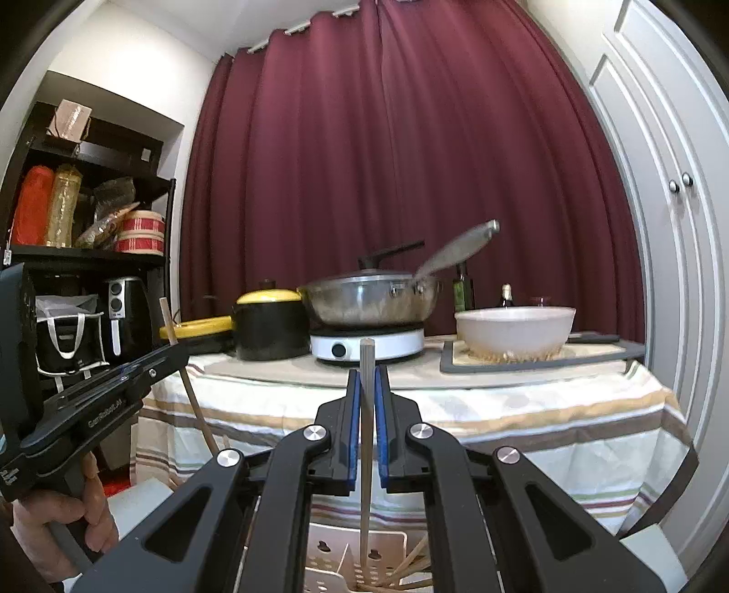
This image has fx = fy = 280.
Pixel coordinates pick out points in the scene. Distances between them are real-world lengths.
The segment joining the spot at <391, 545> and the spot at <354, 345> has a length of 13.7 inches.
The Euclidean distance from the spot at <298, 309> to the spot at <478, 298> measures 21.0 inches.
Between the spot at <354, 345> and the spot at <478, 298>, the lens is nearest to the spot at <354, 345>.
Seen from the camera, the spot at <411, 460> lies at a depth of 2.9 inches.
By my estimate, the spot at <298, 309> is 26.6 inches from the camera.
